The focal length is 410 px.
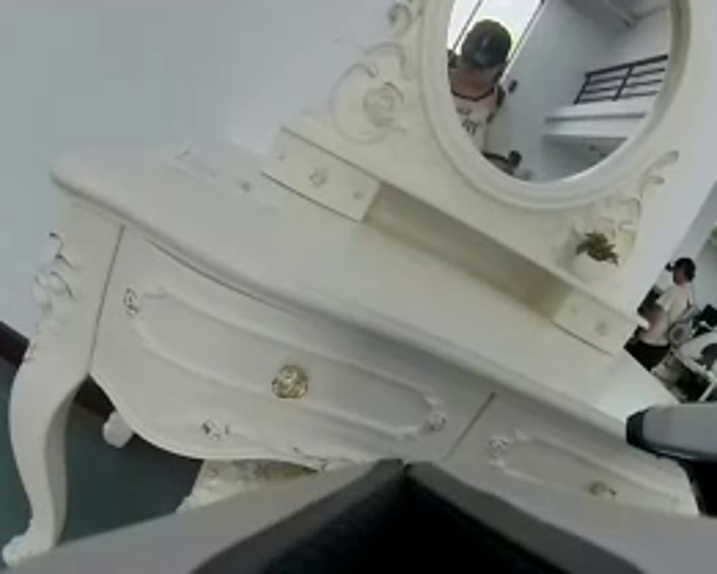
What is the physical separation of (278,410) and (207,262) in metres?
0.165

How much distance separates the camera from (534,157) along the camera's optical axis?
2.363ft

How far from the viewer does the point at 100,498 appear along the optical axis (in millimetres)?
811

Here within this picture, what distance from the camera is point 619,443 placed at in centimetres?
41.9

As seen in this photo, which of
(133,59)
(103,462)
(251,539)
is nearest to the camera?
(251,539)

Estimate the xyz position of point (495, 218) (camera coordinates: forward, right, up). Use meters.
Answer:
(0.736, 0.255, 0.128)

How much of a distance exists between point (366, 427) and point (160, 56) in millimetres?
715

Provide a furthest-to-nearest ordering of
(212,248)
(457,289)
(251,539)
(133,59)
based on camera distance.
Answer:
(133,59) > (457,289) > (212,248) > (251,539)

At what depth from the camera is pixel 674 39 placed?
0.602 meters

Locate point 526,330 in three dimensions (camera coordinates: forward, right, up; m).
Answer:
(0.562, 0.239, -0.065)

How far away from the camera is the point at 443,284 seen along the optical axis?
1.863ft

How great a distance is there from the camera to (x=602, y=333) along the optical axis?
0.675m

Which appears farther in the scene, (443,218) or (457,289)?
(443,218)

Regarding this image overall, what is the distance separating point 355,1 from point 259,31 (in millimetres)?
173

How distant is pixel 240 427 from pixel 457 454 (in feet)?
0.785

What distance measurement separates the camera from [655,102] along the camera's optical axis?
0.656m

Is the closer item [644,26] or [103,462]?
[644,26]

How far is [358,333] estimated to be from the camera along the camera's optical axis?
1.210ft

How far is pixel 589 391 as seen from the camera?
1.481ft

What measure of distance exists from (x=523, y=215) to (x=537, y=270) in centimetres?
10.9

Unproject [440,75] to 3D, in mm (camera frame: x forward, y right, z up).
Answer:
(638, 134, 359)

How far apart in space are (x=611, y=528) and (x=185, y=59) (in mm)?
834
